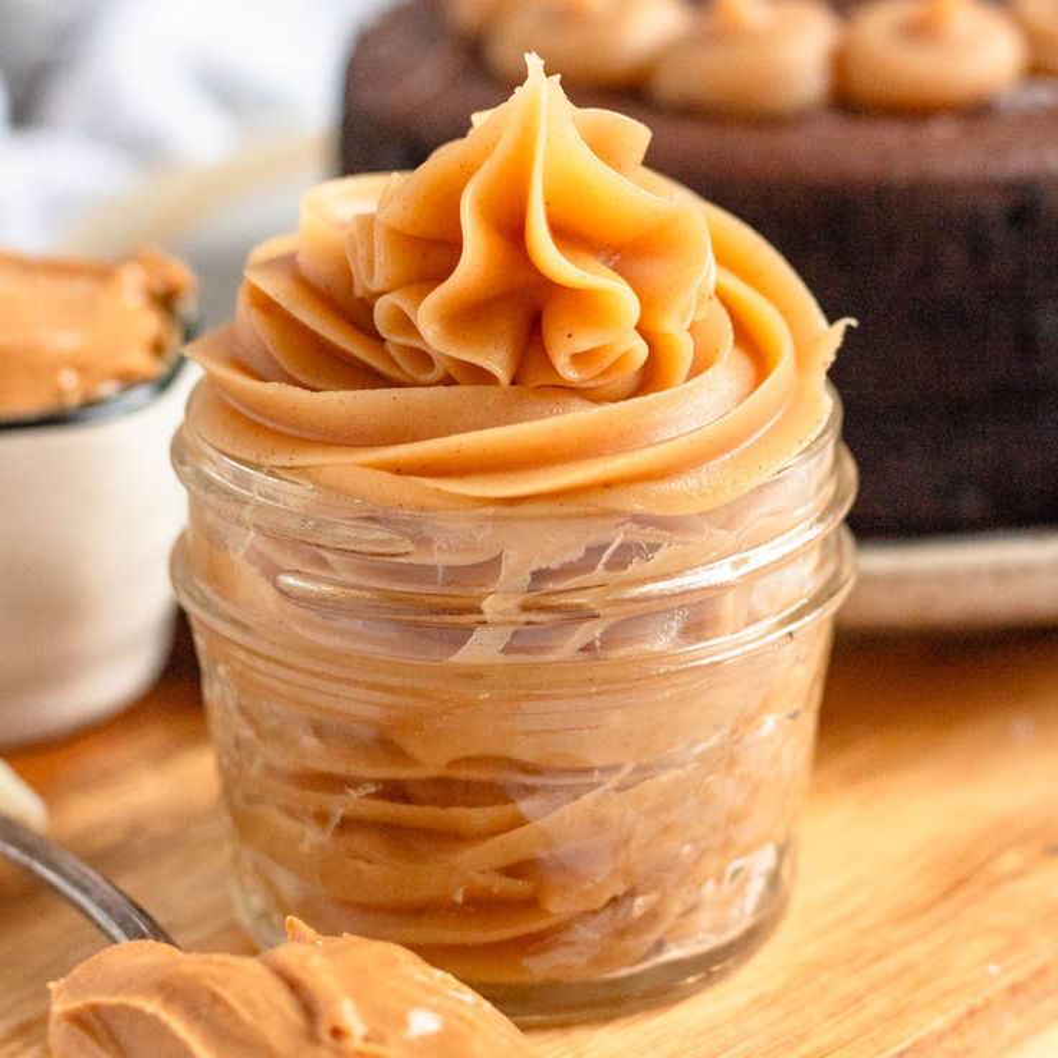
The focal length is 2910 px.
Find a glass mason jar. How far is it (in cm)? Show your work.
Position in the image: (518, 718)
Opposite edges: (207, 683), (811, 752)
Apparent size = √((811 - 207)² + (752 - 683)²) = 608 px
Real size ≈ 6.3 cm
Distance from the camera = focal length × real size / apparent size = 2910 × 6.3 / 608 = 30.2 cm
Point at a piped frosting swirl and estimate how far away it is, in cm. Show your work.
Position in the image: (522, 331)
Opposite edges: (194, 348), (838, 331)
Apparent size = √((838 - 194)² + (348 - 331)²) = 644 px
Real size ≈ 6.6 cm
Distance from the camera = focal length × real size / apparent size = 2910 × 6.6 / 644 = 29.8 cm
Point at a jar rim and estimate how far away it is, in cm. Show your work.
Position in the image: (357, 508)
Opposite edges: (190, 490), (840, 433)
Apparent size = √((840 - 190)² + (490 - 433)²) = 652 px
Real size ≈ 6.7 cm
Distance from the camera = focal length × real size / apparent size = 2910 × 6.7 / 652 = 29.9 cm
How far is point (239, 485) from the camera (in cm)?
30.2
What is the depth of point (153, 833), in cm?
35.7
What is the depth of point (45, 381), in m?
0.362
